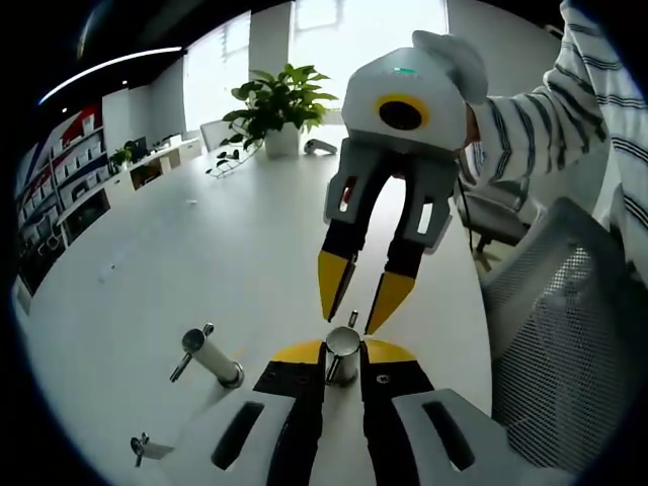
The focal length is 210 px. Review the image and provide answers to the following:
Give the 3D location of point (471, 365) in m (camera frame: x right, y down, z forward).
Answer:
(0.125, 0.111, 0.151)

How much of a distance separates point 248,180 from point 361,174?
0.476 metres

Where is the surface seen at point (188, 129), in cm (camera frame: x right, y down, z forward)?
(-274.1, -215.9, 273.6)

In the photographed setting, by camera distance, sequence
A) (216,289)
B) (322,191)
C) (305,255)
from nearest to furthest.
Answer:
(216,289)
(305,255)
(322,191)

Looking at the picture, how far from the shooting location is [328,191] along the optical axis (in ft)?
0.489

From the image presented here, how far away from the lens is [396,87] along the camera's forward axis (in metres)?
0.080

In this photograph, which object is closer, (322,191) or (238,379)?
(238,379)

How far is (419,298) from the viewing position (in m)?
0.221

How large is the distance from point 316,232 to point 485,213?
3.815 ft

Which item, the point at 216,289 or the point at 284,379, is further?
the point at 216,289

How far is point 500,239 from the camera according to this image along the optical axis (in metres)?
0.913

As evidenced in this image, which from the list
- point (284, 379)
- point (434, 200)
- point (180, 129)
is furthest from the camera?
point (180, 129)

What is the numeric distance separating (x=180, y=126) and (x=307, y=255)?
4485 mm

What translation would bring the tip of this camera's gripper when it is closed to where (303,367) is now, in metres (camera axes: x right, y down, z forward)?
(-0.020, -0.005, -0.031)

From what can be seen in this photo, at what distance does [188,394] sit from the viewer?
120 mm

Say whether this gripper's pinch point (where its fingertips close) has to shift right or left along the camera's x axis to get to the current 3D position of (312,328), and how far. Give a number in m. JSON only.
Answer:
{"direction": "left", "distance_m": 0.029}

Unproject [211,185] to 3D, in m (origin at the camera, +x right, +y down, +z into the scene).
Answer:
(-0.362, -0.175, 0.510)

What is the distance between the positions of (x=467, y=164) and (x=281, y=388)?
26.3cm

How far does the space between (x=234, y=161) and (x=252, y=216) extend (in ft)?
1.692

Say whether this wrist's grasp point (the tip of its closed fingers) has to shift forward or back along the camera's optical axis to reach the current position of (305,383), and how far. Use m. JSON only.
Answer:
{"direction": "back", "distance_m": 0.044}

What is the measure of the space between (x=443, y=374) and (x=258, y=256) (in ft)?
0.840

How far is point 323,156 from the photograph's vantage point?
702 mm

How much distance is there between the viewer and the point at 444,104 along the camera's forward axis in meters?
0.081

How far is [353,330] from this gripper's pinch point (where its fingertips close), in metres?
0.012

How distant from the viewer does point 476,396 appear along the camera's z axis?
0.125 metres

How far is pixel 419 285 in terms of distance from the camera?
9.30 inches

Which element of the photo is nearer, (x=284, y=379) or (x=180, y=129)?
(x=284, y=379)
